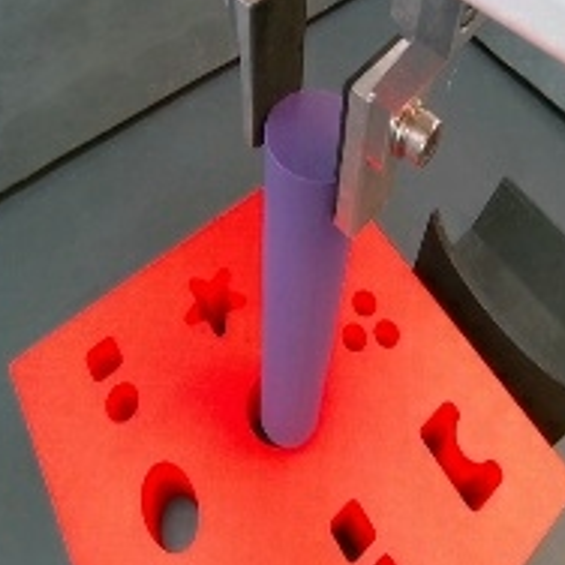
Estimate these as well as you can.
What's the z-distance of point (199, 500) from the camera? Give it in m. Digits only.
0.244
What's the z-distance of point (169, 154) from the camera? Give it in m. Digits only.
0.410
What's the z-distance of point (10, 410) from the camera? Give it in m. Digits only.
0.313
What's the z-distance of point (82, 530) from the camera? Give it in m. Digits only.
0.237
